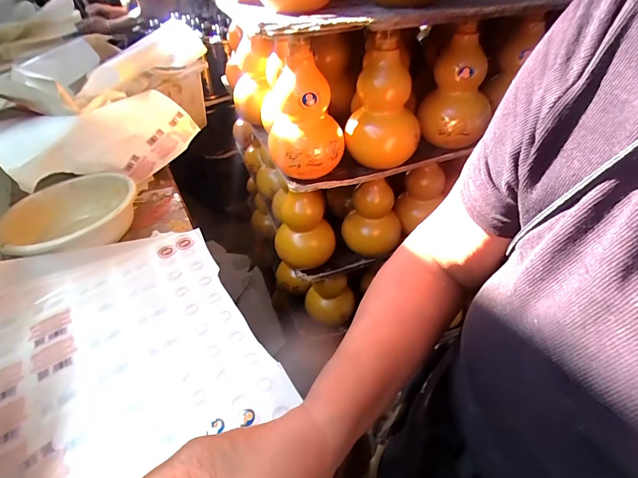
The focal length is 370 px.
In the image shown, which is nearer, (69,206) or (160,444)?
(160,444)

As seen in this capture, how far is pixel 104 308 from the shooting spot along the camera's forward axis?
456 mm

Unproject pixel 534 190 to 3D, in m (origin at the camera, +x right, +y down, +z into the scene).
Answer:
(0.121, -0.027, 0.207)

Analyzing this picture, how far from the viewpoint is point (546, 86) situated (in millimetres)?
200

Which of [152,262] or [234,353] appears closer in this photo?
[234,353]

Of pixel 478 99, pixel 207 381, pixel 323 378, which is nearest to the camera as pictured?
pixel 323 378

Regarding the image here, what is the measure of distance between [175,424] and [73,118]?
0.464 meters

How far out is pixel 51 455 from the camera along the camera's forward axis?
0.338 m

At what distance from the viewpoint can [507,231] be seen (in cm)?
25.0

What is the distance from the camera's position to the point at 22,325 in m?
0.444

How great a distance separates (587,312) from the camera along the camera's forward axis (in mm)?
171

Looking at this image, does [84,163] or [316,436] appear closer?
[316,436]

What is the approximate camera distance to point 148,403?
0.364 meters

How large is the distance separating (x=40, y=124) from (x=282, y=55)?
400 mm

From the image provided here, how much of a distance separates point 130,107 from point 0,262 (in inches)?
12.42

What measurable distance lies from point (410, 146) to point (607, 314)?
37.1cm

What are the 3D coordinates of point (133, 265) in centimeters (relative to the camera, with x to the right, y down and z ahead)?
(-25.8, 3.6, 51.3)

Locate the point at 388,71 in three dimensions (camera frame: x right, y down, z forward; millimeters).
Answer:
(84, -202, 443)

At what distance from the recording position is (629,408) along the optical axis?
0.516 feet

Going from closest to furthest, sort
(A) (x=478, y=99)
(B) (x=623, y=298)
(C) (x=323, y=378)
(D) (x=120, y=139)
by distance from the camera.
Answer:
1. (B) (x=623, y=298)
2. (C) (x=323, y=378)
3. (A) (x=478, y=99)
4. (D) (x=120, y=139)

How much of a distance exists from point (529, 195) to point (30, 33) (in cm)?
129.1

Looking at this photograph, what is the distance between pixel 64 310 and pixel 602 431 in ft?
1.732

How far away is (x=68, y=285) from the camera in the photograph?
48.6 cm
